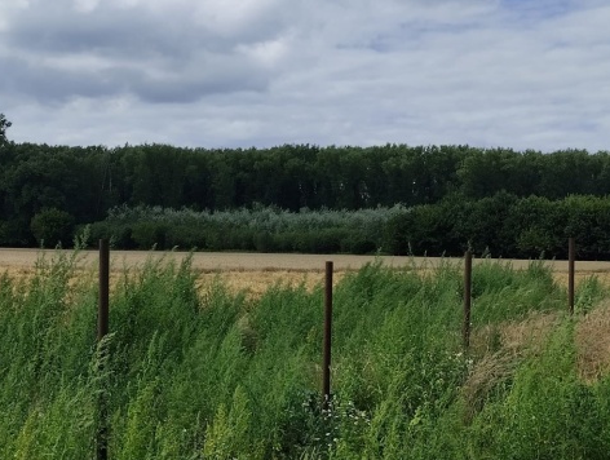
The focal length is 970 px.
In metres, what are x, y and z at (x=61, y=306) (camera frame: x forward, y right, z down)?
(9.82, -2.51, 0.79)

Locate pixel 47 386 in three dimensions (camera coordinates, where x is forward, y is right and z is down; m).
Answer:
(7.68, -2.08, 1.27)

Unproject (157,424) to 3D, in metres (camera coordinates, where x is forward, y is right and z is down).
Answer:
(6.54, -1.01, 1.33)

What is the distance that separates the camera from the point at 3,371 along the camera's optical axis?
27.1 feet

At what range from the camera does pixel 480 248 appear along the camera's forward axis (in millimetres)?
51378

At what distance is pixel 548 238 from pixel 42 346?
4472cm

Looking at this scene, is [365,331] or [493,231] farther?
[493,231]

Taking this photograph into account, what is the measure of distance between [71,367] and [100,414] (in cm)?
186

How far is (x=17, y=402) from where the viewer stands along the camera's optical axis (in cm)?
670

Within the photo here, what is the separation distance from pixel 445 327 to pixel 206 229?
49263mm

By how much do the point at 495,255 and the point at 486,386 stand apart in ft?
139

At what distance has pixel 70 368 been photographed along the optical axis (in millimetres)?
8284

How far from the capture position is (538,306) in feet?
55.2

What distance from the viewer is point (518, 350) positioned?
11515mm

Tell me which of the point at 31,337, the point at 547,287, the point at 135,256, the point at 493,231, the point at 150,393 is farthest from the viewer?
the point at 493,231

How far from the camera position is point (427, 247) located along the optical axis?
5211 cm

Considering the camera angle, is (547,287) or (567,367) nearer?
(567,367)

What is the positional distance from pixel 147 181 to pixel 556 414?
2849 inches

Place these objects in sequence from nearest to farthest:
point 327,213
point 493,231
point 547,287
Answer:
point 547,287
point 493,231
point 327,213

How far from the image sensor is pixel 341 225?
6098cm

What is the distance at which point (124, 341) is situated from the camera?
10271 mm

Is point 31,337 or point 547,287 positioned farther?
point 547,287

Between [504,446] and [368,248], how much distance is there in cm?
4943
